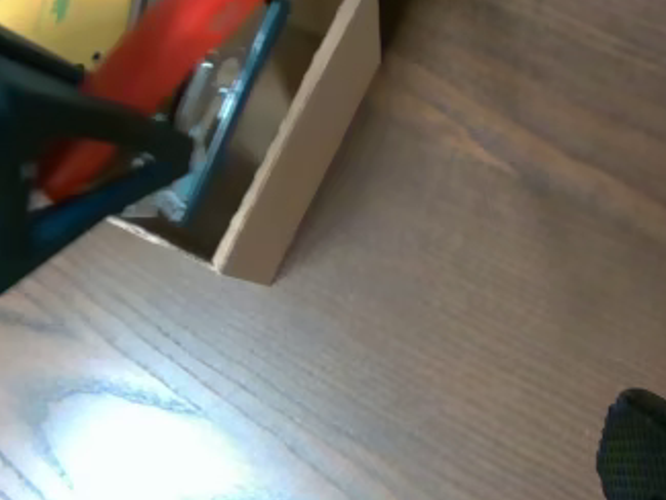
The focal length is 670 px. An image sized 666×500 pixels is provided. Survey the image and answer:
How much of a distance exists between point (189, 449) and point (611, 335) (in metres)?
0.213

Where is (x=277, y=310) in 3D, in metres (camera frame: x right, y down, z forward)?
(-0.029, 0.030, 0.342)

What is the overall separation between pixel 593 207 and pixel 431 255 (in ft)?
0.266

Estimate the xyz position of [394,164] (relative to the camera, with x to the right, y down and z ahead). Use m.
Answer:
(0.031, -0.044, 0.345)

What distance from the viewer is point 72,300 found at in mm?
353

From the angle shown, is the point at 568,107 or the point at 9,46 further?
the point at 568,107

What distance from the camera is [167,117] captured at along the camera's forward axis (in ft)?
0.748

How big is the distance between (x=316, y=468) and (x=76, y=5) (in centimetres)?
24.1

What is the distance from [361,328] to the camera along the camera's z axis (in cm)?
33.8

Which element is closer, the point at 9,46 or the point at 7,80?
the point at 7,80

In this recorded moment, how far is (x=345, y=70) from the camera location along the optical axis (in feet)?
0.921

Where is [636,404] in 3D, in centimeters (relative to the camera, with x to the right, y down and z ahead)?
(3.9, 2.0, 9.2)

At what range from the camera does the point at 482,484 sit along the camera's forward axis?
32.5 cm

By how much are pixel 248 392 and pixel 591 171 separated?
0.202 meters

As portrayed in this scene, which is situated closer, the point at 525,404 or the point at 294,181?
the point at 294,181

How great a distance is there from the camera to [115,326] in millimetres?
349

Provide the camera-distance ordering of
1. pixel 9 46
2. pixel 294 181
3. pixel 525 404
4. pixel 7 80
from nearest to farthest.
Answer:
1. pixel 7 80
2. pixel 9 46
3. pixel 294 181
4. pixel 525 404

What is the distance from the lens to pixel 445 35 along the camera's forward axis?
349mm

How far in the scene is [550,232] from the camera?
33.4cm

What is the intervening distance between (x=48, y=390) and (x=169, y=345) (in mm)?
71

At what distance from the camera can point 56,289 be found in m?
0.354

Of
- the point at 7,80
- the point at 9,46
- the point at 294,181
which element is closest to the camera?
the point at 7,80

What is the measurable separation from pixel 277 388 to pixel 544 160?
6.89 inches
